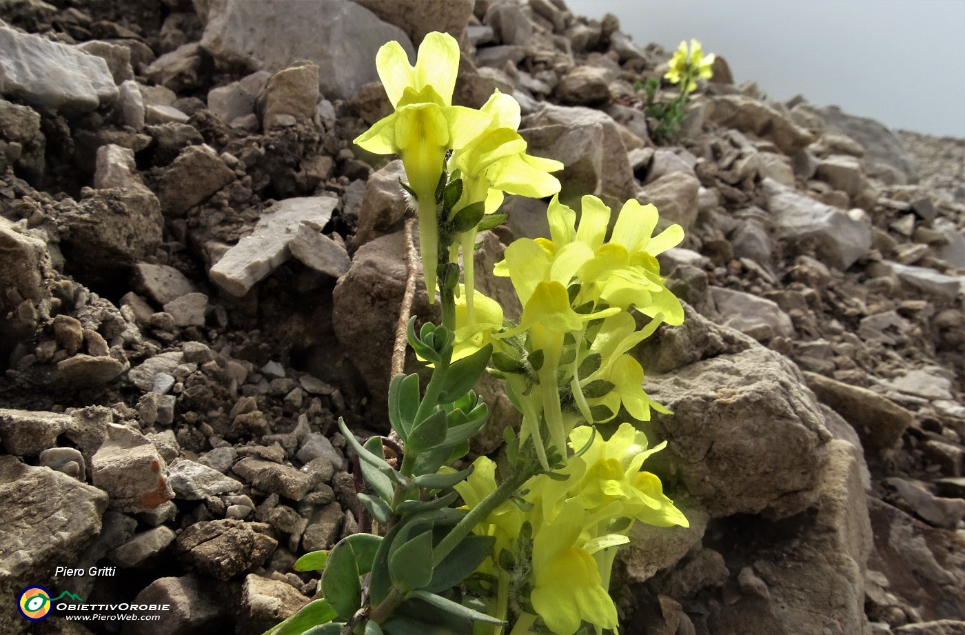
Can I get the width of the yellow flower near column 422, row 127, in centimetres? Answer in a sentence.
Width-wise, the yellow flower near column 422, row 127 comes in at 1.5 cm.
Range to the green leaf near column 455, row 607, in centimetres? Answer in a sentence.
The green leaf near column 455, row 607 is at a depth of 8.7 cm.
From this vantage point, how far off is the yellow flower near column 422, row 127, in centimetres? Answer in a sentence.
The distance from the camera to the yellow flower near column 422, row 127 is 8.5 cm.
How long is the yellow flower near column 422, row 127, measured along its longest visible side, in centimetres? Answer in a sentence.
Physically, the yellow flower near column 422, row 127 is about 3.0 cm in length.
